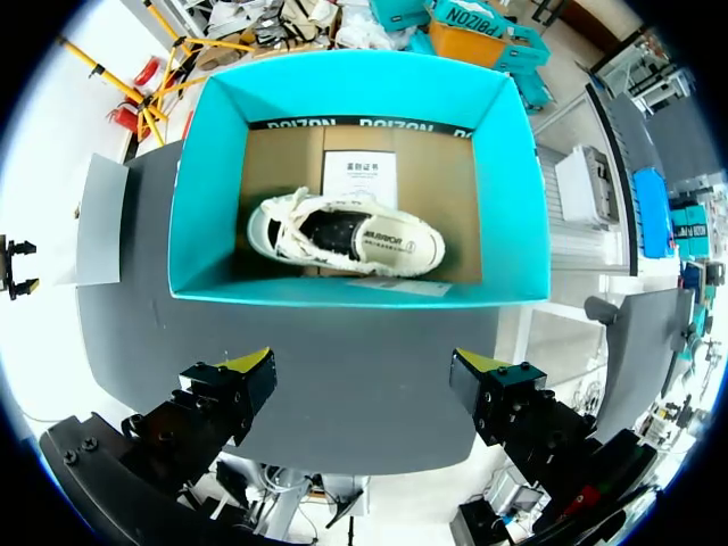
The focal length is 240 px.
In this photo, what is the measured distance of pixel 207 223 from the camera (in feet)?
0.851

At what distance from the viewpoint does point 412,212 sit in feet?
1.127

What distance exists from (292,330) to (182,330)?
234 millimetres

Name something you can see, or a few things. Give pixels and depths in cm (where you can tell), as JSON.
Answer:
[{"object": "teal shoebox", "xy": [354, 294]}, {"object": "white shoe", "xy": [347, 232], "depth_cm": 26.3}, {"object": "paper card", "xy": [354, 176], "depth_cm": 34.4}]

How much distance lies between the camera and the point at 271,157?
1.119 feet

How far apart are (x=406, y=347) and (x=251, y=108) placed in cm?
44.2

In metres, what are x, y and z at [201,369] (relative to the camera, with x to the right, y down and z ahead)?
(-0.065, 0.040, 0.074)

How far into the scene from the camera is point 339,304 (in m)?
0.194

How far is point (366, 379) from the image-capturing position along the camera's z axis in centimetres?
35.0

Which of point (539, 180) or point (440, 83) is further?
point (440, 83)

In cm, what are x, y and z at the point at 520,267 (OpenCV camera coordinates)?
(18.7, -0.2, 24.3)

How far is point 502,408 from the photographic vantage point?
6.3 centimetres

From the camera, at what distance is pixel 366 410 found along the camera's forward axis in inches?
13.82

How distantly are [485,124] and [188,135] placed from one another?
0.407 meters

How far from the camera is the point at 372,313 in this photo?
0.349 m

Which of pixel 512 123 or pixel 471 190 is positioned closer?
pixel 512 123

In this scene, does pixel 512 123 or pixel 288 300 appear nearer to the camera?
pixel 288 300

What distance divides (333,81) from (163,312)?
1.636ft
